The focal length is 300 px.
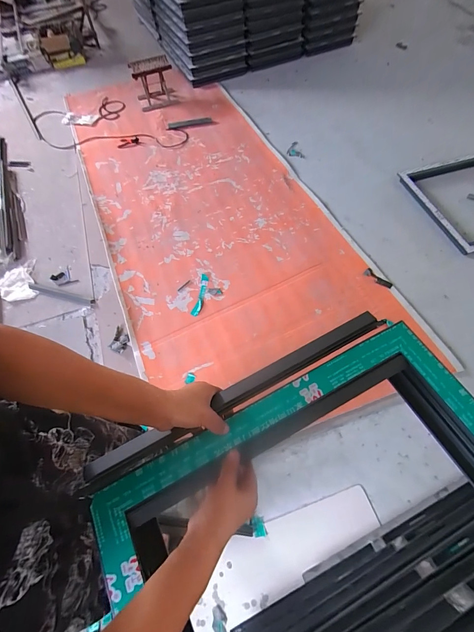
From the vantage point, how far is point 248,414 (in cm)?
46.8

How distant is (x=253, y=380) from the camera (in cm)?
45.0

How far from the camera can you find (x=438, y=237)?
66.23 inches

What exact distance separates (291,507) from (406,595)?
1.510ft

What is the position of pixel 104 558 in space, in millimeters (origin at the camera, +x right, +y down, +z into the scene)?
(-173, 317, 387)

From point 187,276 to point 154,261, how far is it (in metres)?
0.240

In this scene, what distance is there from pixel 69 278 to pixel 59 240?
0.385 metres

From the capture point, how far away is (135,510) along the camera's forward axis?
41.5 cm

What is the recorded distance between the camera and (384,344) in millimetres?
513

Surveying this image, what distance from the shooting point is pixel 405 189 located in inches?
73.19

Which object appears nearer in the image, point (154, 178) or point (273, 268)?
point (273, 268)

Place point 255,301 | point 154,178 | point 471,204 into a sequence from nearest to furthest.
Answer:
point 255,301, point 471,204, point 154,178

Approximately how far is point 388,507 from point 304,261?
1185 mm

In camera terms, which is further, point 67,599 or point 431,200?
point 431,200

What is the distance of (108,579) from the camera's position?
0.378 metres

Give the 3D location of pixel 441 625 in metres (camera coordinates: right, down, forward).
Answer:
(0.410, 0.621, 0.594)

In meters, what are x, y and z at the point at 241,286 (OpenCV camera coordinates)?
(0.025, -0.162, 1.612)

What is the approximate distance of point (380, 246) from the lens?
5.889ft

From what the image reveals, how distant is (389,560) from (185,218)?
1873 mm

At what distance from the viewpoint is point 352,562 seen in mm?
971

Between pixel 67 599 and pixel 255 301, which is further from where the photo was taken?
pixel 255 301

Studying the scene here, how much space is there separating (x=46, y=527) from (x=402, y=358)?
58.5 cm

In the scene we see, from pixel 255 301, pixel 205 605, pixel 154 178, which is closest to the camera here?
pixel 205 605
